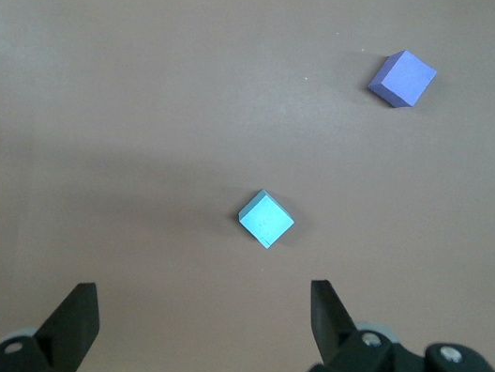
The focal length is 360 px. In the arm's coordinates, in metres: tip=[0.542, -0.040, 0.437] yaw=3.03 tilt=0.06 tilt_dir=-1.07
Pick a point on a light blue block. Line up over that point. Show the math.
Light blue block: at (262, 217)
Spot straight below the gripper: (229, 171)
Error right in the picture: about 0.053 m
Error up in the picture: about -0.065 m
Picture right, in the arm's axes = (cos(yaw), sin(yaw)) = (cos(3.03), sin(3.03)) = (-0.994, 0.111)
Picture up, in the arm's axes = (-sin(yaw), cos(yaw)) = (-0.111, -0.994)
Move = error right * picture right + error up * picture up = 0.053 * (-0.994, 0.111) + (-0.065) * (-0.111, -0.994) = (-0.045, 0.070) m
New position = tip + move = (0.542, -0.040) + (-0.045, 0.070) = (0.497, 0.030) m
Distance to move = sqrt((-0.045)^2 + 0.070^2) = 0.083 m
Lined up to begin with (within 0.02 m)? 0.083 >= 0.02, so no
